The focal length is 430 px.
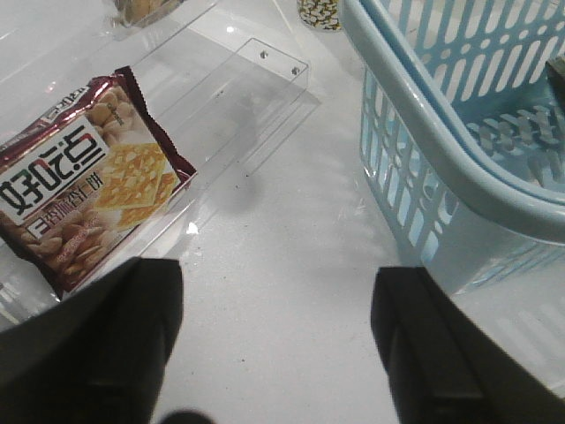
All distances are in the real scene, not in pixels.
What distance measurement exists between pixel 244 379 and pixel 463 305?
181 millimetres

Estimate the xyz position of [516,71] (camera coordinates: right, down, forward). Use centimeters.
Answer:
(22.3, -11.5, 41.6)

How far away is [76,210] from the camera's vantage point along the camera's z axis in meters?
0.31

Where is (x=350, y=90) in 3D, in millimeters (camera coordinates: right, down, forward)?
(73, -112, 477)

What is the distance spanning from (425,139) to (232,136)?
26.4 cm

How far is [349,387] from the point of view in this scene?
12.38 inches

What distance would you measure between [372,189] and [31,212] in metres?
0.28

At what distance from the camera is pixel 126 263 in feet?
0.34

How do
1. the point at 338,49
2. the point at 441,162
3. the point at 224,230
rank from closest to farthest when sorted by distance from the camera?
the point at 441,162
the point at 224,230
the point at 338,49

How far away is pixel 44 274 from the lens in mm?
316

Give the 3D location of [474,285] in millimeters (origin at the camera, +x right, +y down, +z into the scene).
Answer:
(146, 71, 332)

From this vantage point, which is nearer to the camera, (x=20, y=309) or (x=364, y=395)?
(x=364, y=395)

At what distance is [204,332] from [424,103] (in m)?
0.23

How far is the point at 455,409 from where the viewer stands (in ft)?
0.23

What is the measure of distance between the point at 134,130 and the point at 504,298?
1.048ft

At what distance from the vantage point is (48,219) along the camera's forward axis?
0.30 metres

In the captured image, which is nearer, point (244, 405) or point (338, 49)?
point (244, 405)

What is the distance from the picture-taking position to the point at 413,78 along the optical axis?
0.23 metres

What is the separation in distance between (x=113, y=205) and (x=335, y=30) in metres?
0.34

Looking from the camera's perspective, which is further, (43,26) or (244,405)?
(43,26)

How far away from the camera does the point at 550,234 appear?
0.19 metres

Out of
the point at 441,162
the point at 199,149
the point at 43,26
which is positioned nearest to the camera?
the point at 441,162

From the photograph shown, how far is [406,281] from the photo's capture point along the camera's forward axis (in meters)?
0.10
